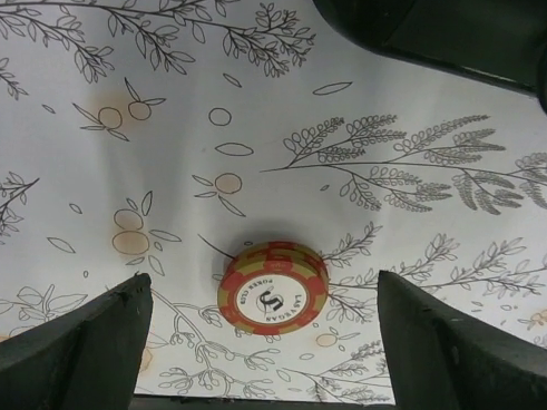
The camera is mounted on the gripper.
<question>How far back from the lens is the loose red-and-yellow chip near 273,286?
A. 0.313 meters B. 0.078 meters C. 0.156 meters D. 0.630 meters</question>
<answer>C</answer>
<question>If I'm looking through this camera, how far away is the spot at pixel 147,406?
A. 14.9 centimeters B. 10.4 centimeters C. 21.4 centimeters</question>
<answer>C</answer>
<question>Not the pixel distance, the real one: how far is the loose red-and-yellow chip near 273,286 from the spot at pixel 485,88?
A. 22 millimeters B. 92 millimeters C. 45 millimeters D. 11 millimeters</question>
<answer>B</answer>
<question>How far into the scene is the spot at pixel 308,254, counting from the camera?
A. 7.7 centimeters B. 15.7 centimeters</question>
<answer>B</answer>
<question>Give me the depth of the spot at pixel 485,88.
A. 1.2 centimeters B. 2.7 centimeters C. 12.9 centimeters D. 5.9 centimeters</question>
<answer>C</answer>
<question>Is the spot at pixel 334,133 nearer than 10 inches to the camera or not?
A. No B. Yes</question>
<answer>B</answer>
